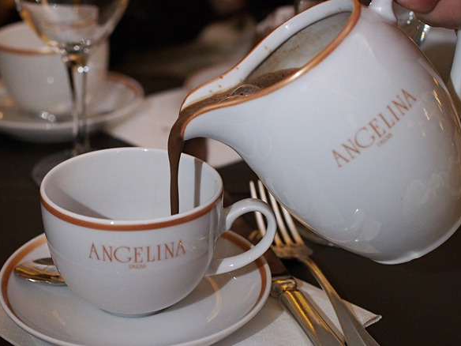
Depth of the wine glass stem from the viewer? Maybe 846 mm.
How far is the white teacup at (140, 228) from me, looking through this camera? Roughly 518 mm.
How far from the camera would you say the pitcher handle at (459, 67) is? Close to 551 mm.
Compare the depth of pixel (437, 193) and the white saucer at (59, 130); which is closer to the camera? Should be pixel (437, 193).
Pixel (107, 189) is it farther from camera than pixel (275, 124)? yes
